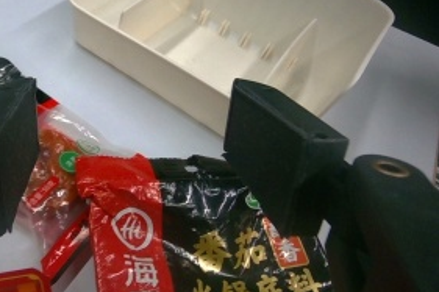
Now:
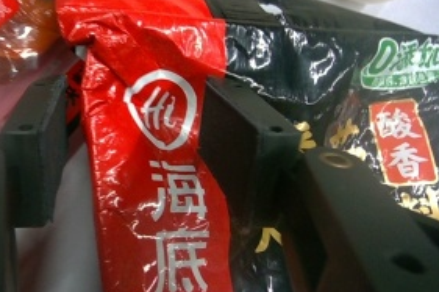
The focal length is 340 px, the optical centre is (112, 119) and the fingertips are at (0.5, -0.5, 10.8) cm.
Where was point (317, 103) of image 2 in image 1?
[219, 218]
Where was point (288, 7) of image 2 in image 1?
[202, 166]
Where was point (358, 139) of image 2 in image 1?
[257, 240]
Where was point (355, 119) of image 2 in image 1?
[253, 227]
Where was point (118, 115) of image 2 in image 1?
[108, 232]
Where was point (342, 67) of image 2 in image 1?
[233, 198]
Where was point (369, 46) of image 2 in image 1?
[248, 184]
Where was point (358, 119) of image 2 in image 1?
[255, 227]
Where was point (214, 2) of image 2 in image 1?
[158, 169]
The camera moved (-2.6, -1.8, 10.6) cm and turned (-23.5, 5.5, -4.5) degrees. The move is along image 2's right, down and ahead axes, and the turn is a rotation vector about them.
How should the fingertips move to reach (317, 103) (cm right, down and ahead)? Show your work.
In image 1: (219, 218)
Lens distortion: small
With the camera's turn undone = (219, 218) rotated by (23.5, -5.5, 4.5) degrees = (178, 81)
Disparity in x = 178 - 317 = -139 px
Pixels from centre = 178 - 112 = 66 px
Depth = (focal length · move right - pixels from centre · move ahead) / disparity = (340 · (-2.6) - 66 · 10.6) / (-139) = (-884 - 699.6) / (-139) = -1583.6 / (-139) = 11.4 cm
Right of the camera = (x - centre x) · depth / focal length = (317 - 112) · 11.4 / 340 = 6.9 cm
Down from the camera = (y - centre y) · depth / focal length = (103 - 119) · 11.4 / 340 = -0.5 cm
Offset = (right, down, depth) - fingertips = (6.9, -0.5, 11.4) - (0.5, -0.5, 10.8) = (6.4, 0.0, 0.6) cm
Between the fingers? no
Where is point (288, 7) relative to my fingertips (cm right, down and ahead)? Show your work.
In image 1: (202, 166)
Lens distortion: small
With the camera's turn undone = (202, 166) rotated by (23.5, -5.5, 4.5) degrees = (171, 30)
Disparity in x = 171 - 288 = -117 px
Pixels from centre = 171 - 112 = 59 px
Depth = (focal length · move right - pixels from centre · move ahead) / disparity = (340 · (-2.6) - 59 · 10.6) / (-117) = (-884 - 625.4) / (-117) = -1509.4 / (-117) = 12.9 cm
Right of the camera = (x - centre x) · depth / focal length = (288 - 112) · 12.9 / 340 = 6.7 cm
Down from the camera = (y - centre y) · depth / focal length = (7 - 119) · 12.9 / 340 = -4.2 cm
Offset = (right, down, depth) - fingertips = (6.7, -4.2, 12.9) - (0.5, -0.5, 10.8) = (6.2, -3.7, 2.1) cm
Between the fingers? no
